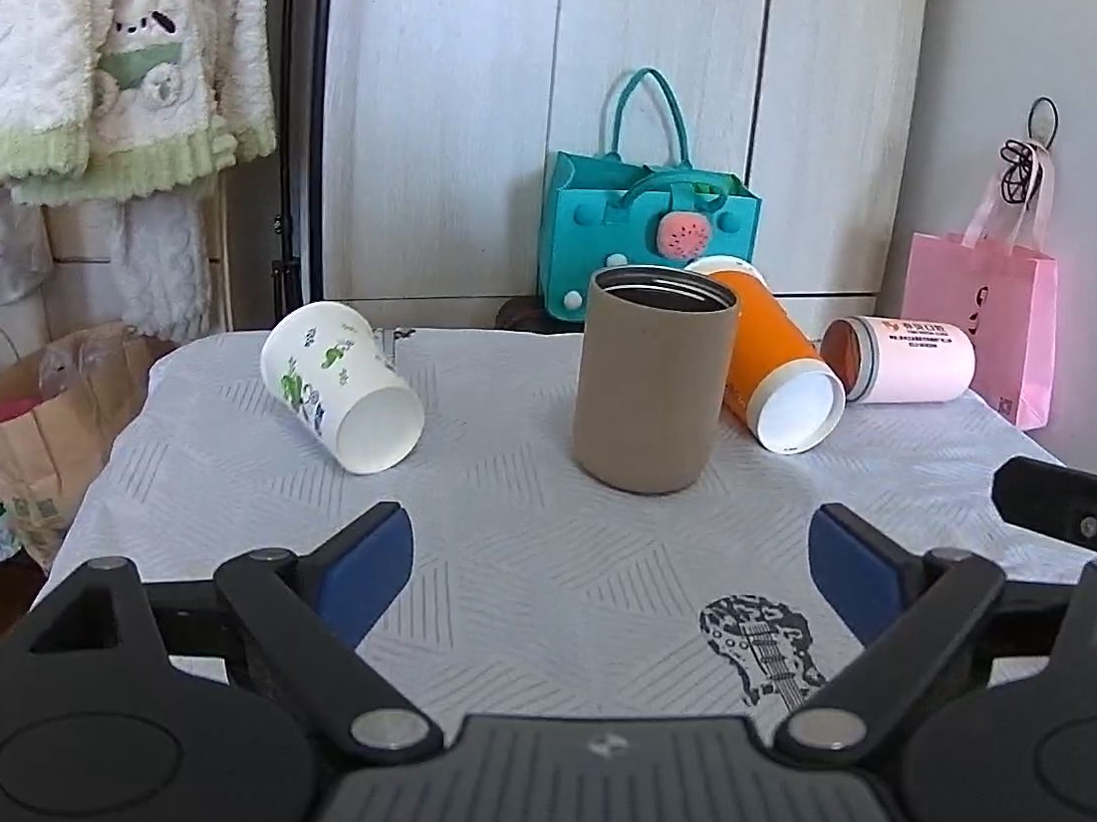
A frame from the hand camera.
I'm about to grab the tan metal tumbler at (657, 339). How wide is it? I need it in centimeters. About 7.1 centimeters.
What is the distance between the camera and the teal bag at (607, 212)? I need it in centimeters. Somewhere near 95.5 centimeters.
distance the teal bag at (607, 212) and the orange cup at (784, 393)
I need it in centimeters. Best guess: 58.7 centimeters.
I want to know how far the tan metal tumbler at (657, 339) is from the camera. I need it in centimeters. Looks like 34.0 centimeters.
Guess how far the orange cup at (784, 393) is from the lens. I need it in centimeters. It's roughly 41.0 centimeters from the lens.
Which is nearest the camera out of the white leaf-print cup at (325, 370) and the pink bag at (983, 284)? The white leaf-print cup sits closer.
